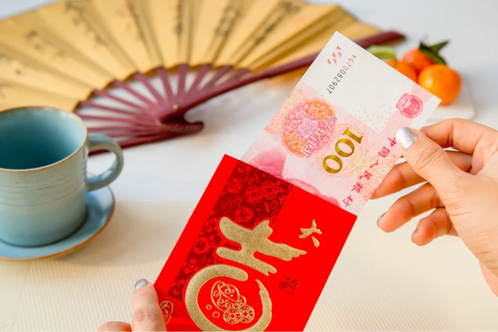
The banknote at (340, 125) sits 458 millimeters from the camera.
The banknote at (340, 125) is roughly 78 millimeters across.
